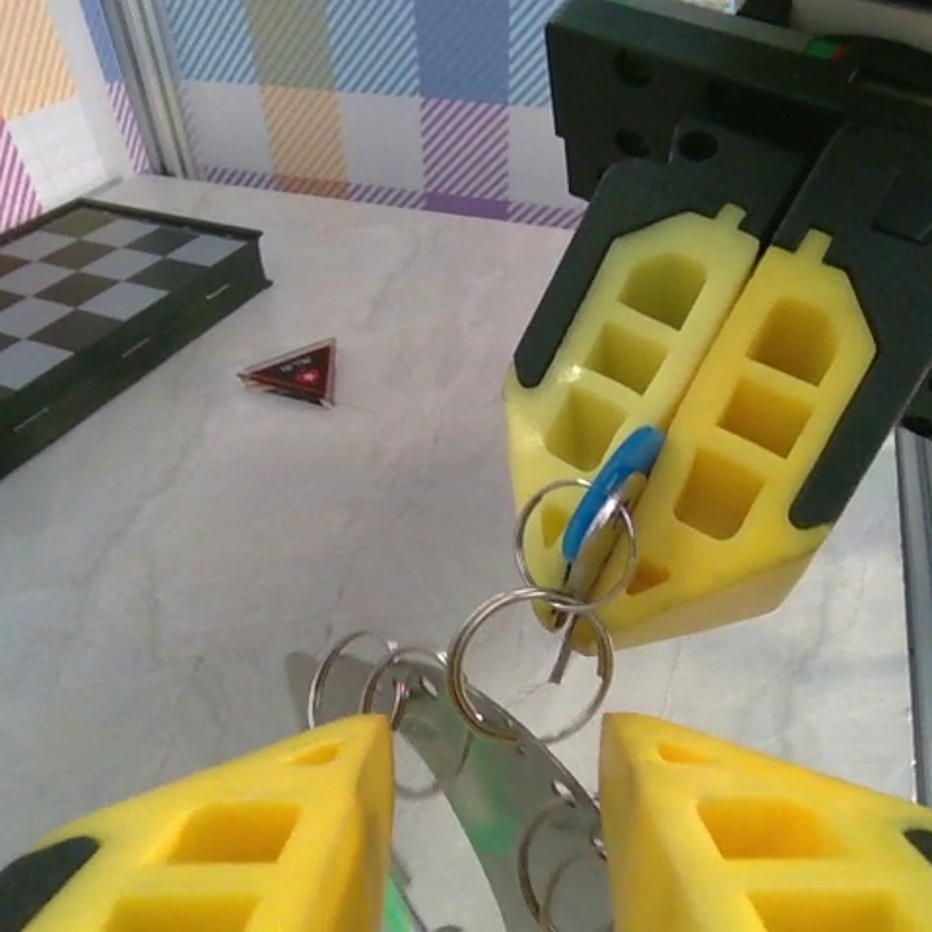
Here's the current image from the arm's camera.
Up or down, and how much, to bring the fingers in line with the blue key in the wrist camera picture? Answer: 2.4 cm up
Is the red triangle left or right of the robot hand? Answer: Left
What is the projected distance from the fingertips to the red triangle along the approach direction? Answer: Approx. 38.5 cm
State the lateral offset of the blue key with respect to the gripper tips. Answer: 1.6 cm to the right
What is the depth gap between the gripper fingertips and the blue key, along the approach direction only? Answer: Approx. 2.6 cm
